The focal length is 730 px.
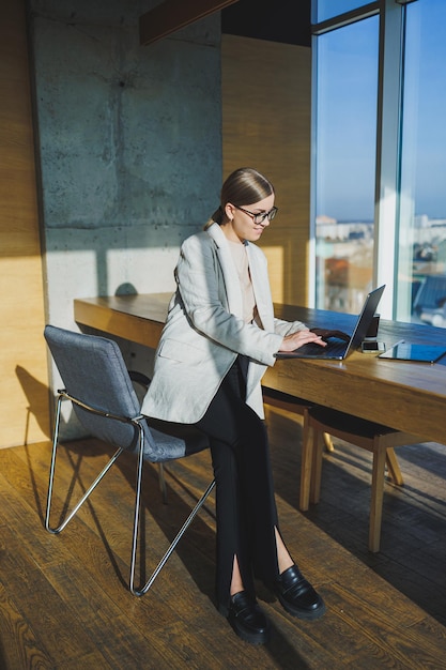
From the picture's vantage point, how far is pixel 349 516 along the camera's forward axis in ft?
10.7

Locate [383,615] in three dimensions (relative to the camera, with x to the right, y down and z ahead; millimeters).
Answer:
(543, 950, 2455)

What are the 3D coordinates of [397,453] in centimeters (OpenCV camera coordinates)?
(97, 66, 405)

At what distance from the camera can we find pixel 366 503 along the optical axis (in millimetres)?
3387

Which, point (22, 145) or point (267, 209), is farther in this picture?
point (22, 145)

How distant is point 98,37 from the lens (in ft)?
13.6

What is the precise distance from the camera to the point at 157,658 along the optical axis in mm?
2244

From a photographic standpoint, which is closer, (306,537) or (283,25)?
(306,537)

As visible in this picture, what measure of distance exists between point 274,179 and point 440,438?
3.36 metres

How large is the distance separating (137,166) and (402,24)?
189cm

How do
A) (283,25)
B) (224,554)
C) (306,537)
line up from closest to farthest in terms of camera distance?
(224,554) < (306,537) < (283,25)

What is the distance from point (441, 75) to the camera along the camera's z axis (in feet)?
14.4

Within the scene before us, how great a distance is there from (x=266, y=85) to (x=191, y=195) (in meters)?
1.07

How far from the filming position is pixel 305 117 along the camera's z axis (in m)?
5.21

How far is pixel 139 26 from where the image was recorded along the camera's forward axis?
4.25m

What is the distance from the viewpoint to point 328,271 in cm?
537

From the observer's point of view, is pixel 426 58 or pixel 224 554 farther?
pixel 426 58

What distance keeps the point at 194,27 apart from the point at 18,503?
117 inches

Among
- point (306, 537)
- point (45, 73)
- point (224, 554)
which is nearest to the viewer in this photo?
point (224, 554)

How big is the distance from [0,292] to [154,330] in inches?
47.2

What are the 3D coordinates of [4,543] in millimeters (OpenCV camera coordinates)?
(-917, 874, 3051)

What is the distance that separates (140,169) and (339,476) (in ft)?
7.06

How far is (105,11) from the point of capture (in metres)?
4.15
